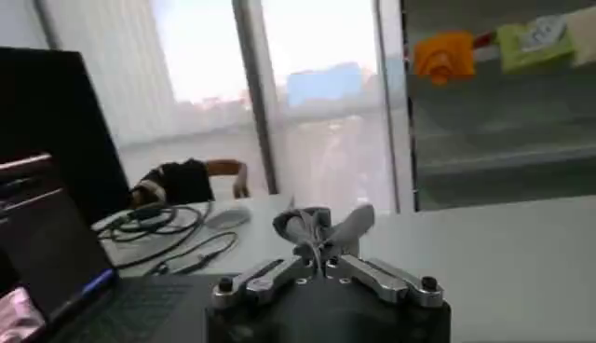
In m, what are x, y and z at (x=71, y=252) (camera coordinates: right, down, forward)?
(-0.335, 0.113, 0.448)

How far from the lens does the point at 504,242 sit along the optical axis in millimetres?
453

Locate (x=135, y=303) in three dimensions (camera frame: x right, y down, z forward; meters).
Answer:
(-0.235, 0.184, 0.438)

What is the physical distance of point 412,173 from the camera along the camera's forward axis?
1.014 metres

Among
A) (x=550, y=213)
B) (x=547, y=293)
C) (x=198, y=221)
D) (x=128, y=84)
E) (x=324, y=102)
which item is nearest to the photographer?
(x=547, y=293)

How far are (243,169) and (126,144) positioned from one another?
1.001 meters

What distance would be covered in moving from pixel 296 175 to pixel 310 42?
740mm

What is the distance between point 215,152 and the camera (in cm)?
190.5

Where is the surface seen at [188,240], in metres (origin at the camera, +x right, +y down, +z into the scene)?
(-0.235, 0.140, 0.653)

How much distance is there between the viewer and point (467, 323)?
0.323 m

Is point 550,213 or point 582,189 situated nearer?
point 550,213

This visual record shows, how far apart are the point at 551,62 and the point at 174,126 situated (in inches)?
72.33

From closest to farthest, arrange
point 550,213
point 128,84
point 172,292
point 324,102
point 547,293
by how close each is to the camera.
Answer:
point 547,293
point 172,292
point 550,213
point 324,102
point 128,84

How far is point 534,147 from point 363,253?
3.151 ft

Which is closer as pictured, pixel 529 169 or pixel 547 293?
pixel 547 293

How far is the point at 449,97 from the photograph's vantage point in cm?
136.7

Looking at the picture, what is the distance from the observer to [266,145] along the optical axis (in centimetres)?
180.9

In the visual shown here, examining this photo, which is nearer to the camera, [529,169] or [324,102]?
[529,169]

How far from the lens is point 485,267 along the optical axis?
40.6 cm

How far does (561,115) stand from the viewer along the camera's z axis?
4.319 ft

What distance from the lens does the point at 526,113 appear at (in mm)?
1334

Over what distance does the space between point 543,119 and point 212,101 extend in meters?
1.668

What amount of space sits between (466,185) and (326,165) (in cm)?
72.2
